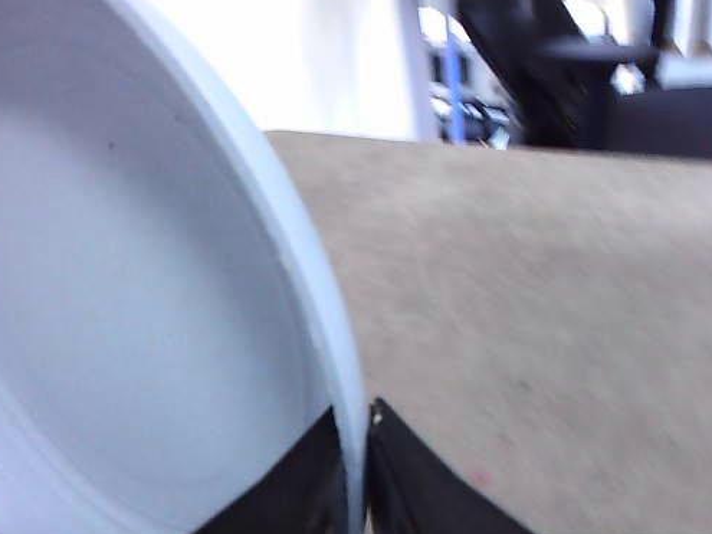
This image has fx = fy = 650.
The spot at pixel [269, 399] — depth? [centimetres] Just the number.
14.7

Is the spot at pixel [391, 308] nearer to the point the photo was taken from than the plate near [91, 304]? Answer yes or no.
No

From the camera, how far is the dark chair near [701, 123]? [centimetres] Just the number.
131.8

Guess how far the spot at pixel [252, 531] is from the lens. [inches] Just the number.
3.2

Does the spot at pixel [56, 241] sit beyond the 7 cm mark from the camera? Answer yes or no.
Yes

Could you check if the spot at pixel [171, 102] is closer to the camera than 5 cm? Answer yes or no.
No

